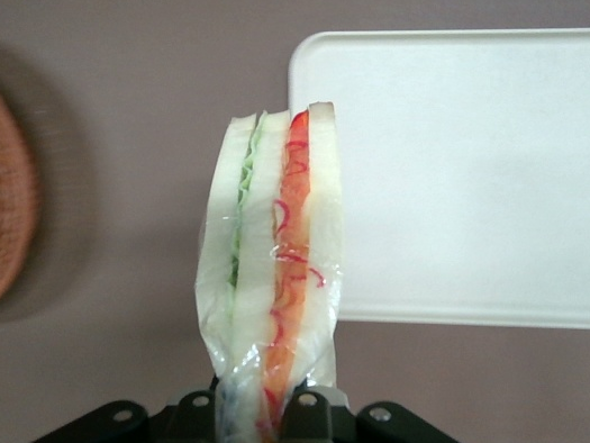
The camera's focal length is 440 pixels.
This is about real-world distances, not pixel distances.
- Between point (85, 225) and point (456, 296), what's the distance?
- approx 14.9 in
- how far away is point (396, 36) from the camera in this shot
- Roughly 15.1 in from the viewpoint.
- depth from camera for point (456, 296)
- Point (456, 296) sits about 16.4 in away.
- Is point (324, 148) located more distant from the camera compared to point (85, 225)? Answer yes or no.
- no
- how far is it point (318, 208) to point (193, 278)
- 12.3 in
